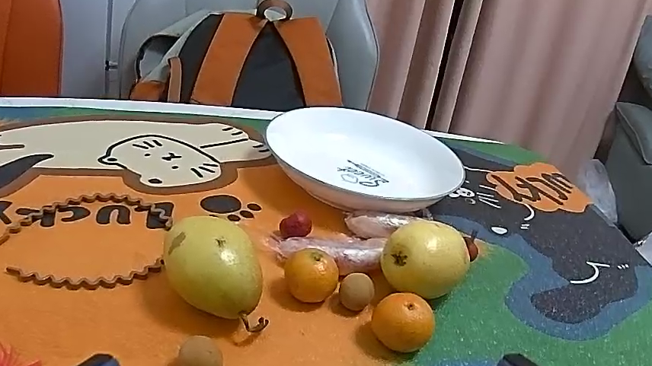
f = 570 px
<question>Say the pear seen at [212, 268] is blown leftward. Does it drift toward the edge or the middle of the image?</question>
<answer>The edge.</answer>
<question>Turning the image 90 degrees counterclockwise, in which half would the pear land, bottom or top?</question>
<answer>Bottom.</answer>
